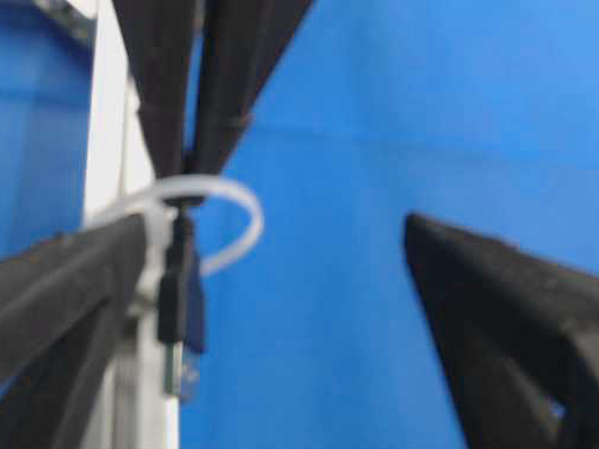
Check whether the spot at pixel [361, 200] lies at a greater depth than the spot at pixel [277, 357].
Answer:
yep
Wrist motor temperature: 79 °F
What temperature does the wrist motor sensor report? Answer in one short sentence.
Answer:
The wrist motor sensor reports 79 °F.
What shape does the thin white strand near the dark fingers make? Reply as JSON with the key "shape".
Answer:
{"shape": "curved loop"}
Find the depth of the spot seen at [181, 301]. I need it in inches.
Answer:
Roughly 6.9 in.
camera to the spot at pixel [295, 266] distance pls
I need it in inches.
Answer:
11.1 in from the camera.
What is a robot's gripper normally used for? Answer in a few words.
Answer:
Grasping and moving objects
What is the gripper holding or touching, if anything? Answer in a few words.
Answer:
A small black piece with a clear tip
